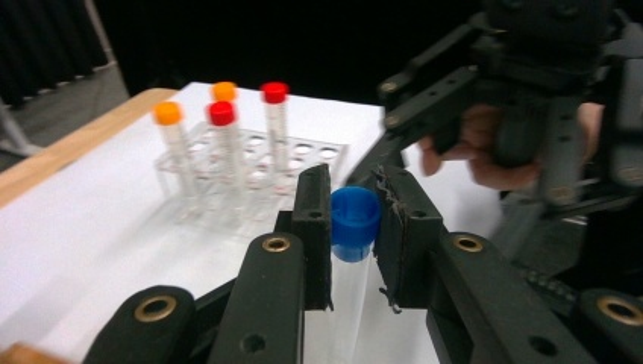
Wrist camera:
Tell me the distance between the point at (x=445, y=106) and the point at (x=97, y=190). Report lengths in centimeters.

37.4

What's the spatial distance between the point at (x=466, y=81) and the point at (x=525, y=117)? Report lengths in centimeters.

3.8

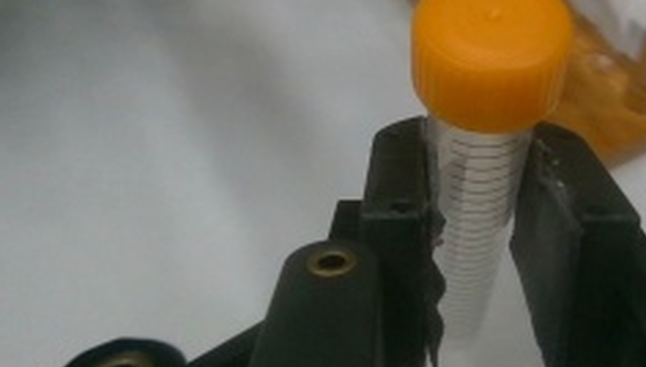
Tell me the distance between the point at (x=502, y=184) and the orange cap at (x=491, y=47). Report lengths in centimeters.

3.0

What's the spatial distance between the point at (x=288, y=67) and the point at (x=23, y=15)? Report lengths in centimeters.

15.2

